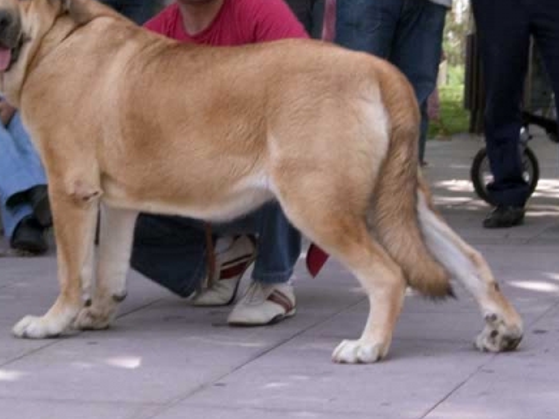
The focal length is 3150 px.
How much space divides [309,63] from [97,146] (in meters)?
1.09

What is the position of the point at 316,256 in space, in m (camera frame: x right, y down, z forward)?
(0.15, 0.20, 13.04)

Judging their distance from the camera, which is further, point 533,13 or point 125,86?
point 533,13

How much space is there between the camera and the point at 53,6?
40.2ft

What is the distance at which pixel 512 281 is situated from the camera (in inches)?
556

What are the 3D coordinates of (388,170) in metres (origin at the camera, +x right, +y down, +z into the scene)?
(0.39, -0.14, 11.19)

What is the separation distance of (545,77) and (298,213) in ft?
34.0

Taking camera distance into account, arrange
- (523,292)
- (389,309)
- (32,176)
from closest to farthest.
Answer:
(389,309) → (523,292) → (32,176)

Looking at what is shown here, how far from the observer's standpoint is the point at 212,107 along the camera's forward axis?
38.2 feet

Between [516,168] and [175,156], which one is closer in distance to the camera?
[175,156]

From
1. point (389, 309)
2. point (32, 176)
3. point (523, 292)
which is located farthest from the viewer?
point (32, 176)

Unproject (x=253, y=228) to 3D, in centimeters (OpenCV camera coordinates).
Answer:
(-11, 8, 1307)

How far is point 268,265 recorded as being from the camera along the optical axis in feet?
41.6

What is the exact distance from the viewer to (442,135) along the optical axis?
2871 centimetres

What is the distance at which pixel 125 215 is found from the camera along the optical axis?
40.7 feet

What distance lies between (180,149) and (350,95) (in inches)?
34.5

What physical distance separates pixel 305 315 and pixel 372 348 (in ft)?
6.17

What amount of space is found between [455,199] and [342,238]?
8.58 meters

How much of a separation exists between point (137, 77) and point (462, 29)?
3315 cm

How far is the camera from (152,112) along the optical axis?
1186 centimetres

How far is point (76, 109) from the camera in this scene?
1206cm

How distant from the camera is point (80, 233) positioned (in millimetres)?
12153

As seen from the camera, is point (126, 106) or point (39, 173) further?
point (39, 173)
